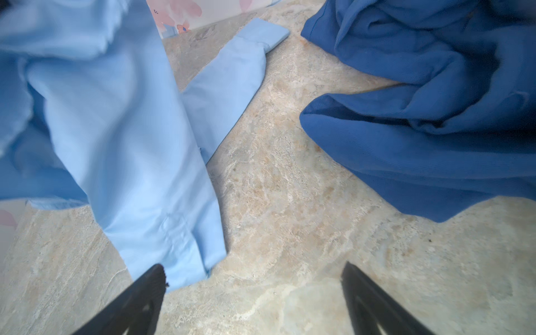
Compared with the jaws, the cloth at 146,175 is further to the left in the image.
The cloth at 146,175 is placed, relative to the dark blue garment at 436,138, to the left in this shot.
